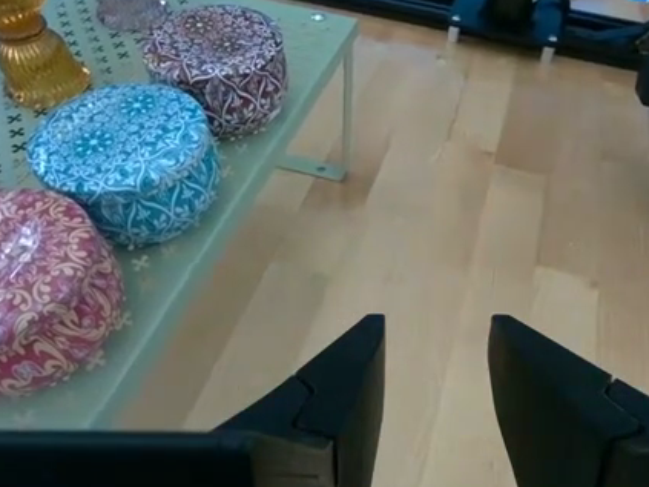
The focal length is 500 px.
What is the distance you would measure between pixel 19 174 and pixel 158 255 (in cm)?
8.6

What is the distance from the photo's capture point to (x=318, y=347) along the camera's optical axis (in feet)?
1.09

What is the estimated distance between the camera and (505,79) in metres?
0.52

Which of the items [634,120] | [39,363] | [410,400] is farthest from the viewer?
[634,120]

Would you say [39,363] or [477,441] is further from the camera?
[477,441]

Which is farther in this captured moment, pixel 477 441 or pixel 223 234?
pixel 477 441

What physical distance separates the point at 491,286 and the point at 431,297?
1.85 inches

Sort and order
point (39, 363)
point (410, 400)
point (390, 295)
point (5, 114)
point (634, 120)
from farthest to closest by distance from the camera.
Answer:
point (634, 120) > point (390, 295) > point (410, 400) > point (5, 114) > point (39, 363)

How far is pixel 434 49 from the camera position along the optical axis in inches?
21.87

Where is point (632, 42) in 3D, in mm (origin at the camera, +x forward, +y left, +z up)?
(517, -346, 227)

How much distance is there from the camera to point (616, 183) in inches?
16.51

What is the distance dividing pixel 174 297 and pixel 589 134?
43.2 centimetres

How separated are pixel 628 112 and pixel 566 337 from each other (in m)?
0.29

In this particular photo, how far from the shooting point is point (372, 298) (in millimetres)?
355

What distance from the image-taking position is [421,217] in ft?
1.31

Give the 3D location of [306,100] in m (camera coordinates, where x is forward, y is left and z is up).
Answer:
(0.273, 0.009, 0.077)

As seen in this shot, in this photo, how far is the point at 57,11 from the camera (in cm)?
33.1

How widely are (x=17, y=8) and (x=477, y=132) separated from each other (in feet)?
1.19

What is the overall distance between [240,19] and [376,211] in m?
0.20

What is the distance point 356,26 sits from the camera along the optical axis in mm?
327

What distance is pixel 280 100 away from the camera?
0.25 m

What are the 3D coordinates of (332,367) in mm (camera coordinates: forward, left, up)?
(77, -1, -19)

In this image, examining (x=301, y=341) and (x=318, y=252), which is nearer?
(x=301, y=341)
